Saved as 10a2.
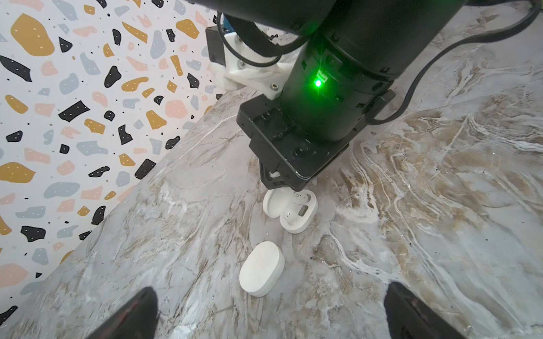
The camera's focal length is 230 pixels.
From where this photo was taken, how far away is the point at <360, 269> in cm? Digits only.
24.5

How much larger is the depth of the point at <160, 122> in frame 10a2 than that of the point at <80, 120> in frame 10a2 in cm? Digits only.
11.9

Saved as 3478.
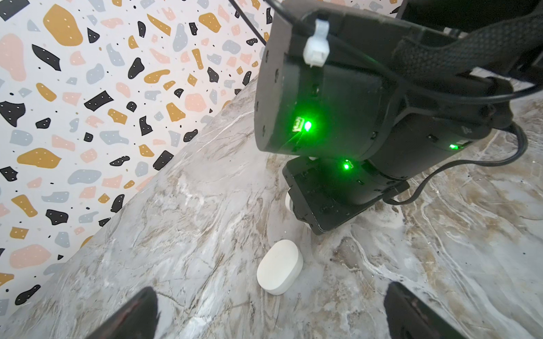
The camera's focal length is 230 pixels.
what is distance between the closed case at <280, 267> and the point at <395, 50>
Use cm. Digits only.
23.1

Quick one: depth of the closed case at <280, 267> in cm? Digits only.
26.6

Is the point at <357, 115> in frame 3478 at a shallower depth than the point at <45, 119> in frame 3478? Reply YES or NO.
YES.

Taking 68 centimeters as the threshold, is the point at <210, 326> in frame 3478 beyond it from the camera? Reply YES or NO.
NO.

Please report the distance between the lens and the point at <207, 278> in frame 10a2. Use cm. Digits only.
32.4

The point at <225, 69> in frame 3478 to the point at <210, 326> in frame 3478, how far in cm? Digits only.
61.8

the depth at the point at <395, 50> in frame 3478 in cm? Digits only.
9.6

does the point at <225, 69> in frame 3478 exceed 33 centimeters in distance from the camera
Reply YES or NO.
YES.

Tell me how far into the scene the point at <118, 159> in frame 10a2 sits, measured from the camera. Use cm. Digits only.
58.1

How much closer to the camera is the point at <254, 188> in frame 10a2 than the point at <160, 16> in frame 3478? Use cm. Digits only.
15.6

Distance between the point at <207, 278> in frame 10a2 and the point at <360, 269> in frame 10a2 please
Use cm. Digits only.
20.5

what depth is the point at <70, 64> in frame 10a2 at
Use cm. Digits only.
48.3

